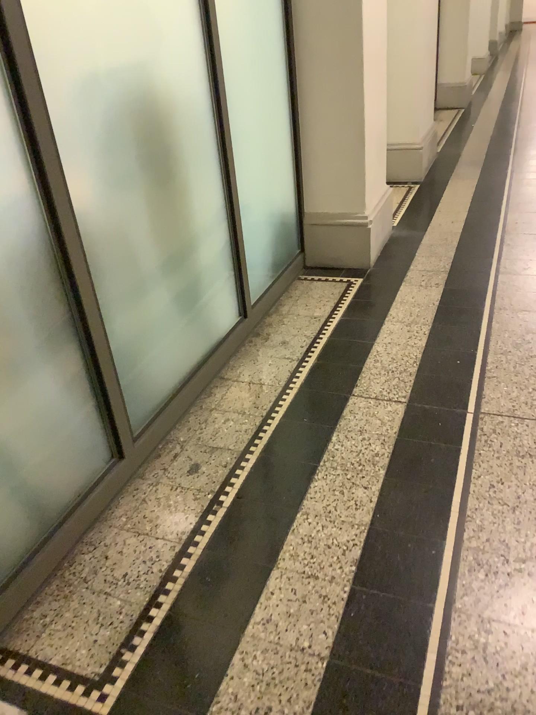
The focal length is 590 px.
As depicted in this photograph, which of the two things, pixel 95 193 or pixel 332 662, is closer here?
pixel 332 662

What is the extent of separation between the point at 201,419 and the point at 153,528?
0.53 m

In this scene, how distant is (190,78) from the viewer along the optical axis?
203cm

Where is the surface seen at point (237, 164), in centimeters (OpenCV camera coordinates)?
(-12, -75, 240)

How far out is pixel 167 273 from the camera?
2021 mm

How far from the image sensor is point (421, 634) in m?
1.33

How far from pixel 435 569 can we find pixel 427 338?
1.20m

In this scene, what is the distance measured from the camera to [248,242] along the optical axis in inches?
104

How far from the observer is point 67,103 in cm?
148

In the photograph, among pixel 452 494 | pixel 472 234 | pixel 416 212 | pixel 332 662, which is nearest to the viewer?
pixel 332 662

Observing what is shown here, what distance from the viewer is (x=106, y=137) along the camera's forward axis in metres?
1.65

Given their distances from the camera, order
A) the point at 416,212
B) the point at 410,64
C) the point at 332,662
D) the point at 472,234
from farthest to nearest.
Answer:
the point at 410,64 > the point at 416,212 > the point at 472,234 > the point at 332,662

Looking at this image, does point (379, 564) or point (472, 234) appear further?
point (472, 234)

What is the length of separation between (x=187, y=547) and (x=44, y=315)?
0.72m

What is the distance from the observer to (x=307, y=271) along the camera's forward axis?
10.7ft

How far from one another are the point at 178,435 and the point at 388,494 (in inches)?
29.7

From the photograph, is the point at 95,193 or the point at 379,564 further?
the point at 95,193

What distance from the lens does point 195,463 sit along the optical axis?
1.93 meters

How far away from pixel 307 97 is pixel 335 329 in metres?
1.20

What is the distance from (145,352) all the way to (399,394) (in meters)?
0.91

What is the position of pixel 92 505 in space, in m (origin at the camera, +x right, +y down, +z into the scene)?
(-0.50, 0.45, 1.71)

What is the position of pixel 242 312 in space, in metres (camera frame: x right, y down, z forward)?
(-0.11, -0.17, 2.69)

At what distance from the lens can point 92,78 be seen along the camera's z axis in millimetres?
1566
